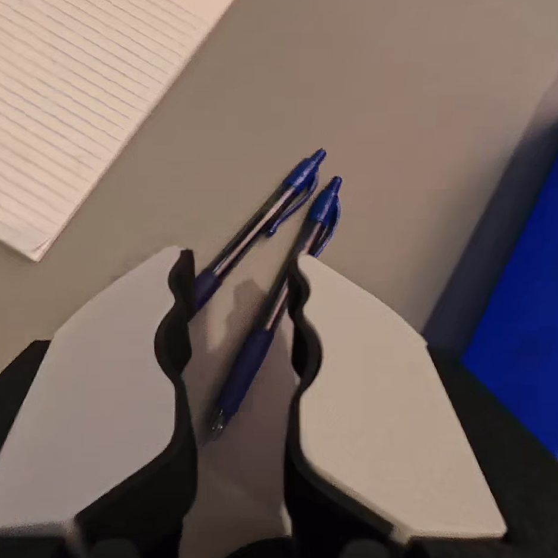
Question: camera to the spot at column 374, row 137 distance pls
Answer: Approximately 10.5 inches

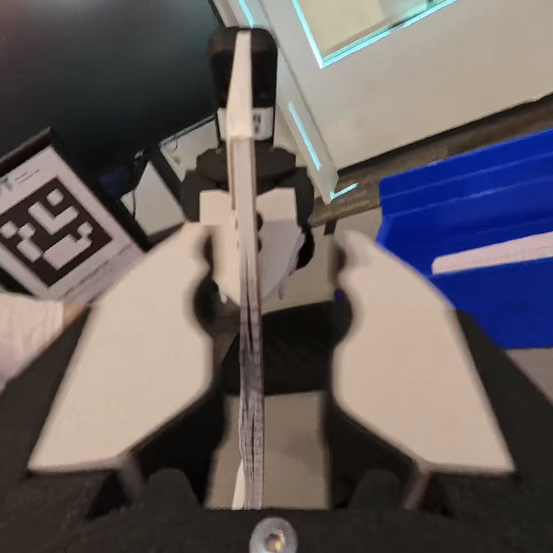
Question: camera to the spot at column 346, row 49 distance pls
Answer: Approximately 98.7 inches

